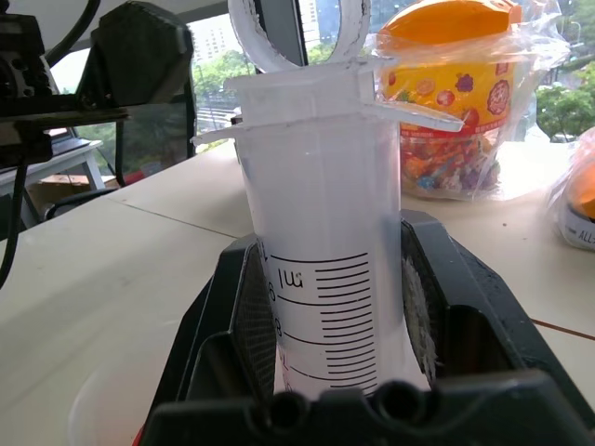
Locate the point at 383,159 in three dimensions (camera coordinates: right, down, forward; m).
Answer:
(0.019, -0.013, 0.078)

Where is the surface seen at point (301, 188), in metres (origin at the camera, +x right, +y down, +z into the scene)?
(0.002, -0.007, 0.076)

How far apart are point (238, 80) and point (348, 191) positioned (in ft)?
0.106

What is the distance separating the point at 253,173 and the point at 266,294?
0.099ft

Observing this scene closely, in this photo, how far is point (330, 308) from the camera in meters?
0.083

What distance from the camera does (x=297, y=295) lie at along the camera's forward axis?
3.32 inches

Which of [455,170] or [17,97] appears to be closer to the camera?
[17,97]

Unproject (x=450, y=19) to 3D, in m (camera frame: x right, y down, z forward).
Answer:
(0.146, -0.189, 0.339)

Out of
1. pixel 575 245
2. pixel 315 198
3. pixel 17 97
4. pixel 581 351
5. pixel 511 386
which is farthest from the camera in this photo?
pixel 575 245

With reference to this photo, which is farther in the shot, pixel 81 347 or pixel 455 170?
pixel 455 170

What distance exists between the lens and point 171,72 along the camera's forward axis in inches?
4.66

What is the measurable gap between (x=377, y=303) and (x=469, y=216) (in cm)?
34.9

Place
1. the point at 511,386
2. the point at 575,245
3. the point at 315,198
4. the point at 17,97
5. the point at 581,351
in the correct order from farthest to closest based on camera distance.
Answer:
the point at 575,245, the point at 581,351, the point at 17,97, the point at 315,198, the point at 511,386

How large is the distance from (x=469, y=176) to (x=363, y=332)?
0.373 metres

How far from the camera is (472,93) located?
0.356 m

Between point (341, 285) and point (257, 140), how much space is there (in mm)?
36

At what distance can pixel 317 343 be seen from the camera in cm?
8.8

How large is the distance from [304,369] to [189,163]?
2.226ft

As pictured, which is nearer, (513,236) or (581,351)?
(581,351)

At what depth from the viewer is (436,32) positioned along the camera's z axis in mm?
349

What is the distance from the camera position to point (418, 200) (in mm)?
436

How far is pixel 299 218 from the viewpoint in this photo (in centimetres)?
7.9

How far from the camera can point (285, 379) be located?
101 millimetres
